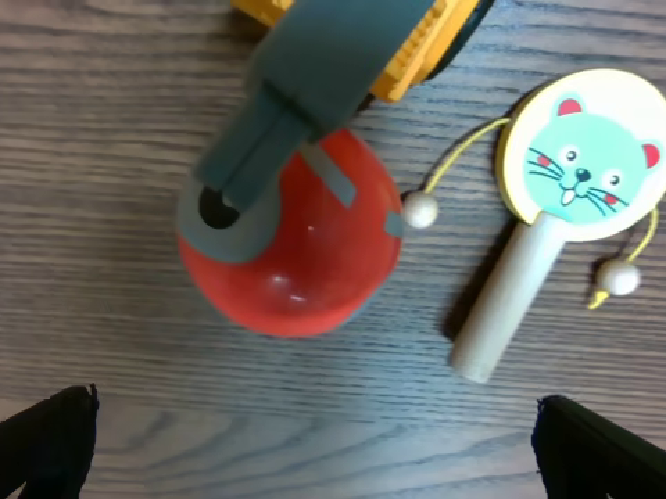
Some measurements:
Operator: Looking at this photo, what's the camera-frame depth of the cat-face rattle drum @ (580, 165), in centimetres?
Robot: Maybe 13.4 centimetres.
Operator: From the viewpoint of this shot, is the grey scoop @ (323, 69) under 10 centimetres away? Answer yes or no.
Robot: Yes.
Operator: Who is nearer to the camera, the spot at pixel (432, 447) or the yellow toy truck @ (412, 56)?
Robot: The yellow toy truck @ (412, 56) is nearer the lens.
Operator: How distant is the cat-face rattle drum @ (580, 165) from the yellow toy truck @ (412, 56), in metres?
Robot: That's roughly 0.072 metres.
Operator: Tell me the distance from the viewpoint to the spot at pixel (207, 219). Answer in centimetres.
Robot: 9.8 centimetres.
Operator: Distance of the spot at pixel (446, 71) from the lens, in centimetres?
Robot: 13.6 centimetres.
